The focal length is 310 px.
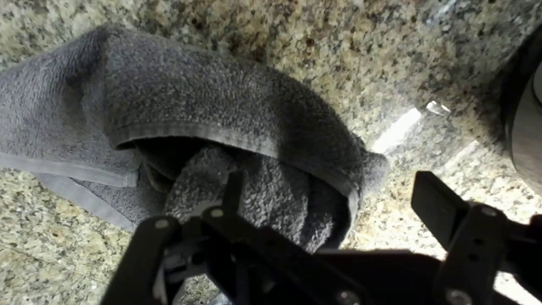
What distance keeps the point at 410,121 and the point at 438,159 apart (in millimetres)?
59

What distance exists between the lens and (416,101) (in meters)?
0.28

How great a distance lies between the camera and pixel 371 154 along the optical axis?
184mm

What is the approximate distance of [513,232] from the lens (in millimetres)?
112

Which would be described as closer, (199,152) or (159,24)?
(199,152)

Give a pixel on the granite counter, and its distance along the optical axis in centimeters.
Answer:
[424,64], 26.6 centimeters

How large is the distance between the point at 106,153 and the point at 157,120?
0.524 feet

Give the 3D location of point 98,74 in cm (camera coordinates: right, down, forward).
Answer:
(-11.8, -5.3, 21.0)

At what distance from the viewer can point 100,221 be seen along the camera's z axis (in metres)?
0.36

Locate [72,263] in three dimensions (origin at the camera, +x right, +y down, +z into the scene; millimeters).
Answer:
(-257, 141, 398)

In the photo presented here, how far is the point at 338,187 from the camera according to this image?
0.16m

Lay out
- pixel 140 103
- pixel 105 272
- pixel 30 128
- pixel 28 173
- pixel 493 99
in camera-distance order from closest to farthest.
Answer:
1. pixel 140 103
2. pixel 30 128
3. pixel 493 99
4. pixel 28 173
5. pixel 105 272

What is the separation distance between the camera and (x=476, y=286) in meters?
0.07

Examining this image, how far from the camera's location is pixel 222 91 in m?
0.18

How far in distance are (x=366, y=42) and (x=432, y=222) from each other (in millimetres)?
168

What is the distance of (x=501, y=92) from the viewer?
0.28 meters

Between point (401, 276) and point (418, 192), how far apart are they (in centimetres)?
8.0

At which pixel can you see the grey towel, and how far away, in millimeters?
[203, 92], 173 millimeters

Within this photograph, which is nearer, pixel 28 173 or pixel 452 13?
pixel 452 13
